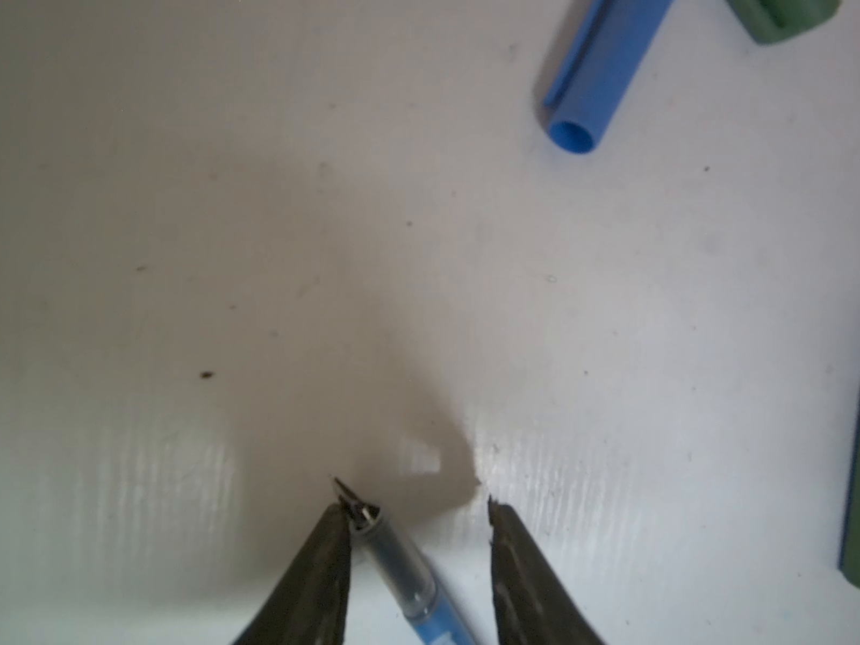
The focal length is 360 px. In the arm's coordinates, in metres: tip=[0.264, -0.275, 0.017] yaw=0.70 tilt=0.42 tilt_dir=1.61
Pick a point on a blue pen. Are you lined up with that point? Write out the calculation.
Blue pen: pixel (405, 570)
Going straight down, the gripper lands at: (411, 508)
Gap right in the image ~ -0.002 m
Gap up in the image ~ -0.015 m
Image right, in the arm's axes = (cos(yaw), sin(yaw)) = (cos(0.70), sin(0.70)) = (0.765, 0.644)
Image up, in the arm's axes = (-sin(yaw), cos(yaw)) = (-0.644, 0.765)
Move = gap right * image right + gap up * image up = -0.002 * (0.765, 0.644) + (-0.015) * (-0.644, 0.765) = (0.008, -0.013) m
Target = tip + move = (0.264, -0.275) + (0.008, -0.013) = (0.272, -0.288) m
Length of the move = sqrt(0.008**2 + (-0.013)**2) = 0.015 m
Lined up (within 0.02 m)? 0.015 < 0.02, so yes
